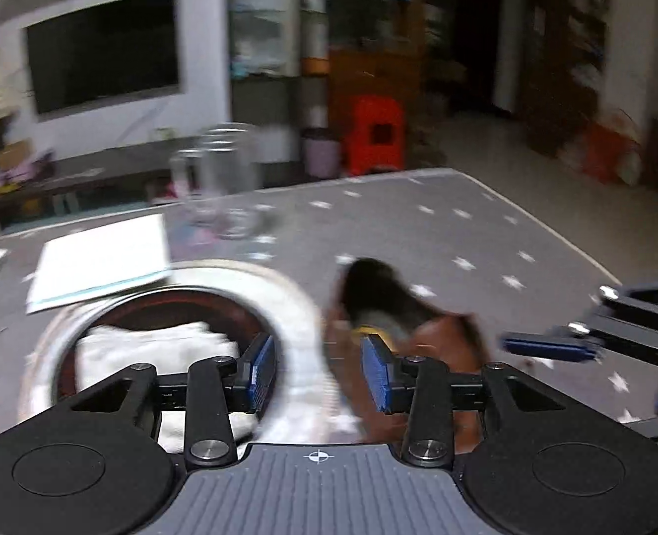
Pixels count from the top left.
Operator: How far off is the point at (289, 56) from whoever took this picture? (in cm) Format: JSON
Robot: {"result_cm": 169.7}
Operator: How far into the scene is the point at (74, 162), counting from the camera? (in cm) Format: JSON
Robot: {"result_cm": 182.0}
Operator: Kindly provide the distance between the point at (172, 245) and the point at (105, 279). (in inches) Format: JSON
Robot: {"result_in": 4.2}
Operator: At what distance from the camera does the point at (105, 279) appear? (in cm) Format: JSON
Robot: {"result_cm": 38.6}
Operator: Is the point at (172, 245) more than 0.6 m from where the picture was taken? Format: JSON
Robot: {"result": false}
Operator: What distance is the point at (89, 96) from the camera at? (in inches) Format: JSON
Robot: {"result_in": 67.5}
